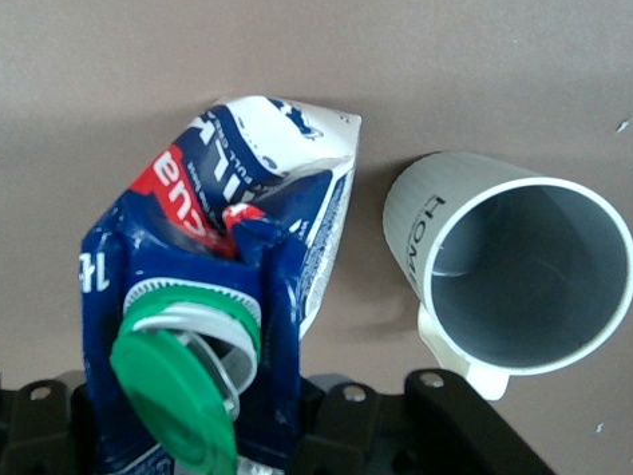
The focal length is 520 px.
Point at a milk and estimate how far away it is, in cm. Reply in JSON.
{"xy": [241, 217], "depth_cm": 12.0}
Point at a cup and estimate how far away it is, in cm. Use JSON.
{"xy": [510, 272], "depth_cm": 26.8}
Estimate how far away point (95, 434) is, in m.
0.094
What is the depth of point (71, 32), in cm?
29.1
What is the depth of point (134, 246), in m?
0.107
